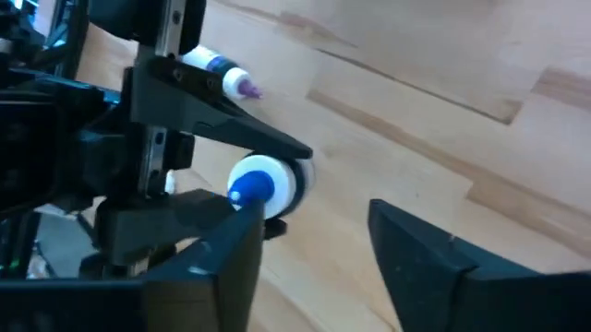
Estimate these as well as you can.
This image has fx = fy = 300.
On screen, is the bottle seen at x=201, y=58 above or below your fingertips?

above

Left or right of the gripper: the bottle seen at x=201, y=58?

left

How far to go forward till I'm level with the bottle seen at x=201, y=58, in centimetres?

22.2 centimetres

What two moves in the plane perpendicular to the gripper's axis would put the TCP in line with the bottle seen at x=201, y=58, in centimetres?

10.3 centimetres left, 5.1 centimetres up

